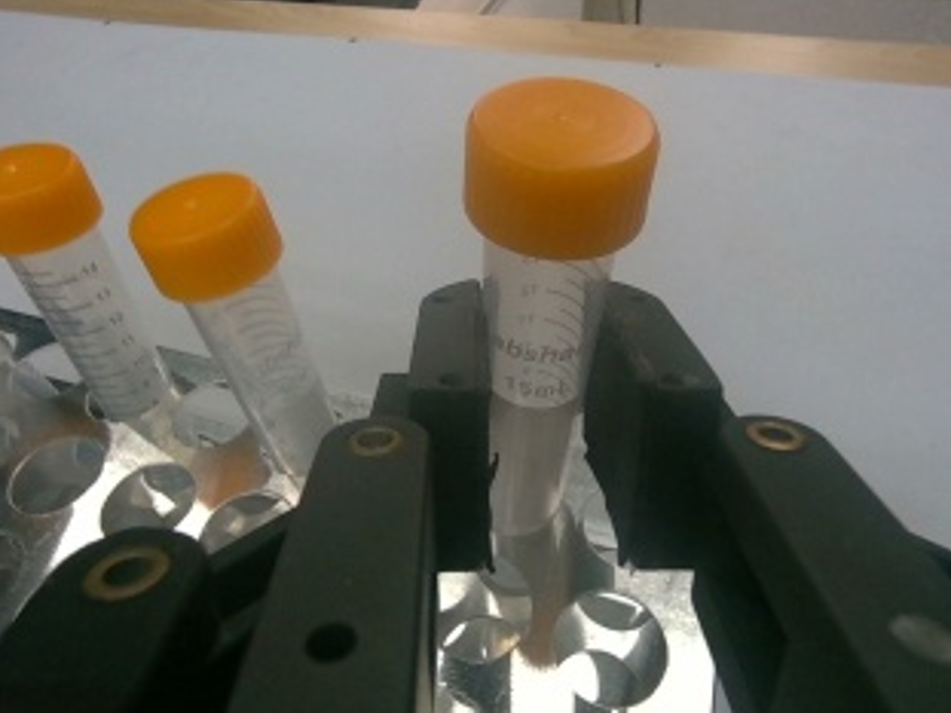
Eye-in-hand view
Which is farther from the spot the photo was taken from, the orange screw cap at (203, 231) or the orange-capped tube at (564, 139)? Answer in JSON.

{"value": "orange screw cap"}

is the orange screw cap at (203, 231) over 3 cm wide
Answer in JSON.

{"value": false}

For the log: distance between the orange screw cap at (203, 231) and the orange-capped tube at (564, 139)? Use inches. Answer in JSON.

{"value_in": 2.4}

